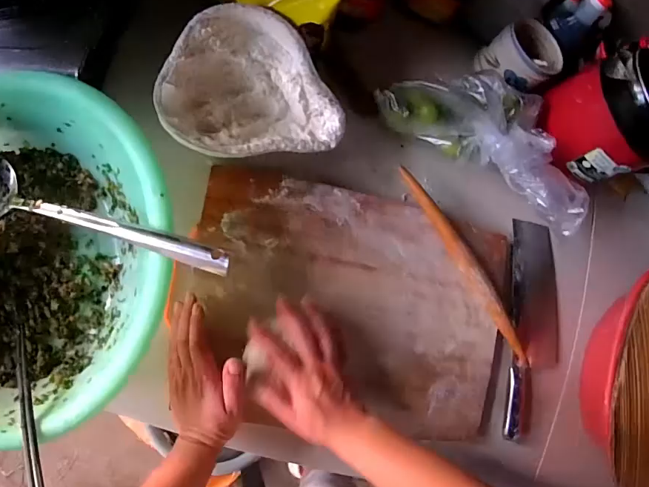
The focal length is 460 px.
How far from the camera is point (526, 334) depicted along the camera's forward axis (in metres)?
0.612

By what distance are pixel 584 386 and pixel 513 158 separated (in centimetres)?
38.9

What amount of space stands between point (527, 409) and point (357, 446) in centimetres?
32.5

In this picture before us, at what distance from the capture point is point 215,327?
0.477m

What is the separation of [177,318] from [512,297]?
452 millimetres

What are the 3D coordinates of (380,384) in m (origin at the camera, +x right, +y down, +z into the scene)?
(0.067, 0.160, 0.507)

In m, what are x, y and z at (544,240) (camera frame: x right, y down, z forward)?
(0.337, -0.014, 0.639)

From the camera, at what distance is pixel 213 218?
1.610 ft

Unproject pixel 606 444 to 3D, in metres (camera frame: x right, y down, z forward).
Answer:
(0.395, 0.247, 0.483)

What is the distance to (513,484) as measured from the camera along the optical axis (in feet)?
1.939

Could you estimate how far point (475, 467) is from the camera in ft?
1.876

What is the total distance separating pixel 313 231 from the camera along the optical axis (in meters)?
0.521

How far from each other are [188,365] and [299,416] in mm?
121

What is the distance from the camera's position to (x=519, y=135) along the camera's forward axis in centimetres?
52.0

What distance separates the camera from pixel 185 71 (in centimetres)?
44.6

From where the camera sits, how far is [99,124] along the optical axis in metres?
0.394
